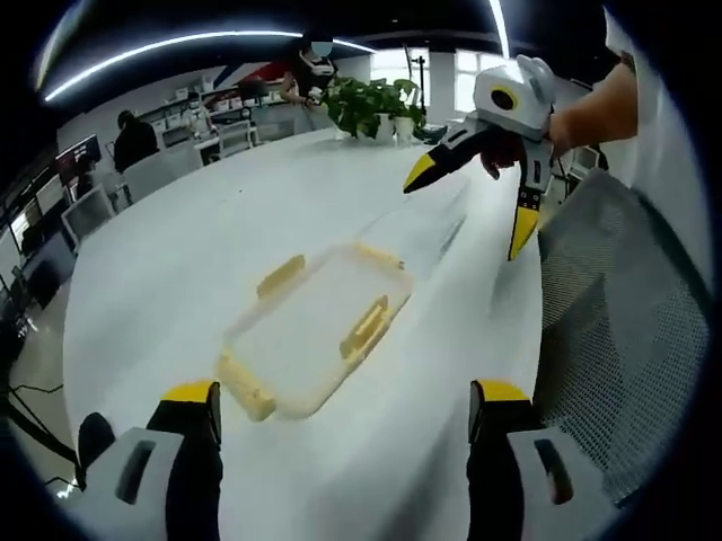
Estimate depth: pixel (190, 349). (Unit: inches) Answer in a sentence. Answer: That's 7.1 inches.
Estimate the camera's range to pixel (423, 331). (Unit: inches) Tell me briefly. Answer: Approximately 7.8 inches.
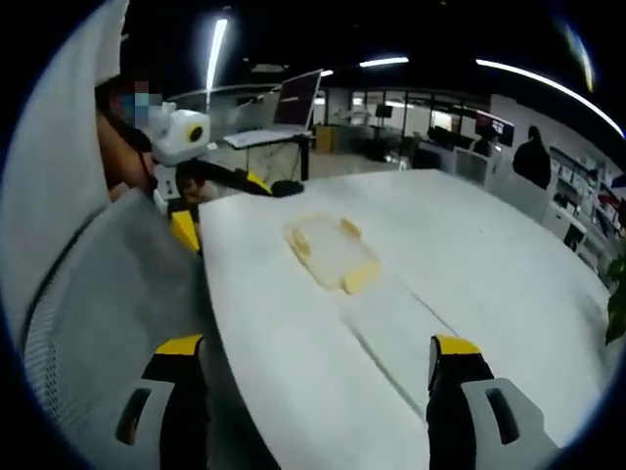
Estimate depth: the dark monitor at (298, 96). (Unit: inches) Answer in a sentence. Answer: That's 25.5 inches.
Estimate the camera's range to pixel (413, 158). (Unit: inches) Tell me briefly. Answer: Approximately 153.4 inches.
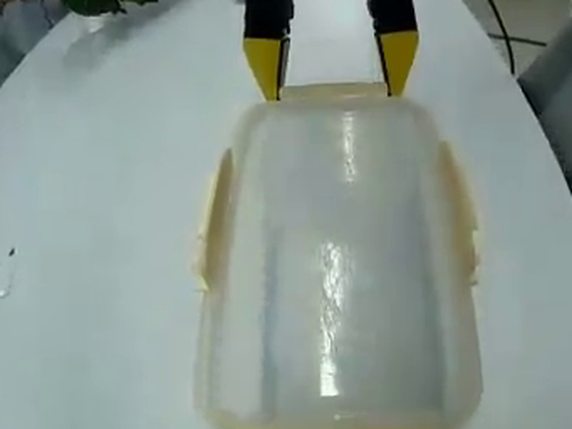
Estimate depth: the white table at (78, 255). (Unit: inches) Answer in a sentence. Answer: That's 12.0 inches.
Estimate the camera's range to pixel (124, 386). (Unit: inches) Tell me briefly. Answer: Approximately 8.9 inches.
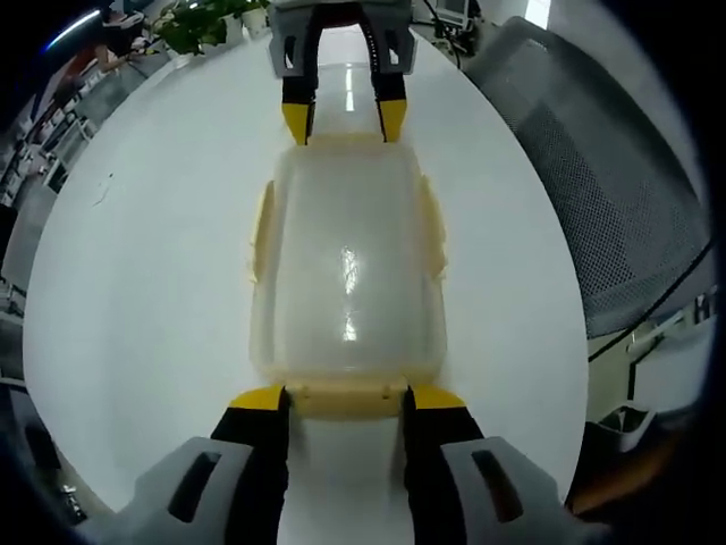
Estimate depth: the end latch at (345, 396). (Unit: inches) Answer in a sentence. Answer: That's 4.2 inches.
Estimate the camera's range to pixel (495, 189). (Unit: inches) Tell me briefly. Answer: Approximately 6.7 inches.
